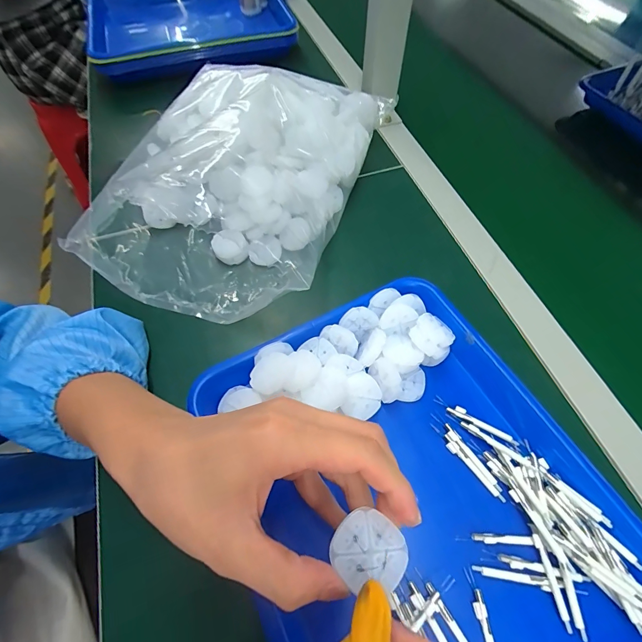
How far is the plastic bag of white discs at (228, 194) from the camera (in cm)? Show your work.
Edges: (272, 66), (161, 309)
Actual span ≈ 30.4 cm
Apparent span = √((272 - 161)² + (309 - 66)²) = 267 px
Focal length ≈ 350 px
Distance from the camera = focal length · actual span / apparent span = 350 · 30.4 / 267 = 39.9 cm
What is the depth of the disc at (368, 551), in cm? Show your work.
Edges: (357, 508), (357, 594)
Actual span ≈ 4.2 cm
Apparent span = 594 - 508 = 86 px
Distance from the camera = focal length · actual span / apparent span = 350 · 4.2 / 86 = 17.1 cm
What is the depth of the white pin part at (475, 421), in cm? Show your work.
Edges: (437, 402), (519, 443)
Actual span ≈ 7.5 cm
Apparent span = √((519 - 437)² + (443 - 402)²) = 92 px
Distance from the camera = focal length · actual span / apparent span = 350 · 7.5 / 92 = 28.5 cm
